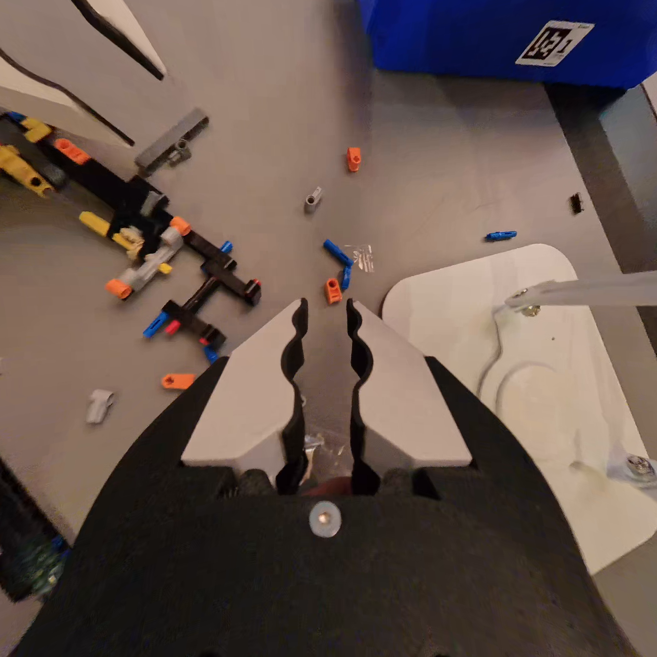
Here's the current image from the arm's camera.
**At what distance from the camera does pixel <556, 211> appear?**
about 0.230 meters

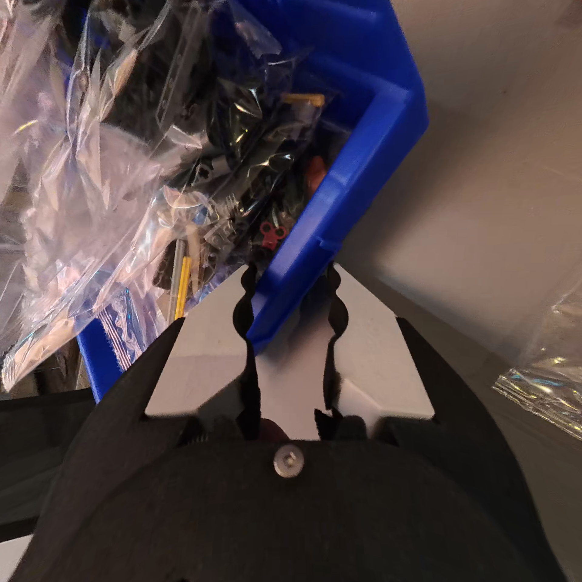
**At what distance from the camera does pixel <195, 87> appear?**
about 0.092 meters

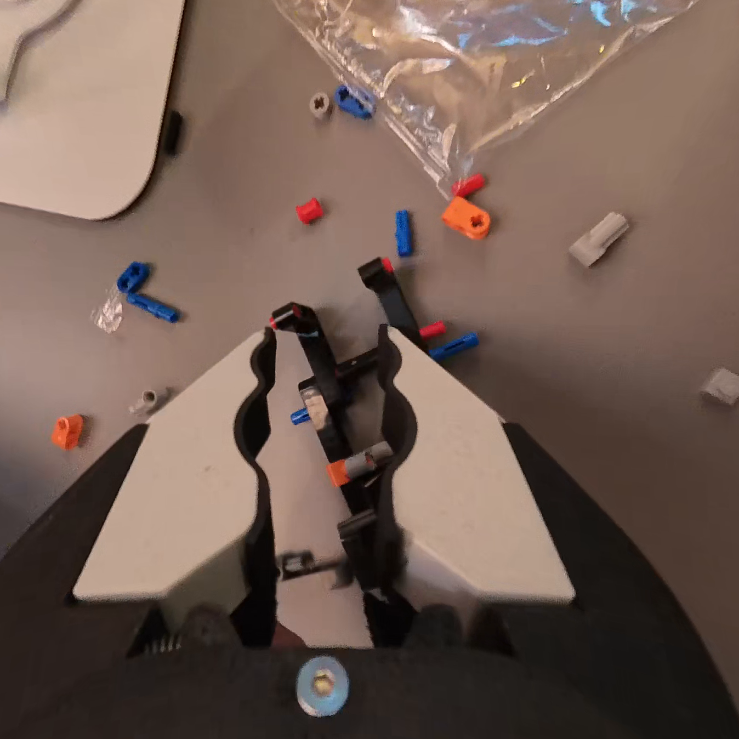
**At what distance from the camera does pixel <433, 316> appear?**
about 0.159 meters

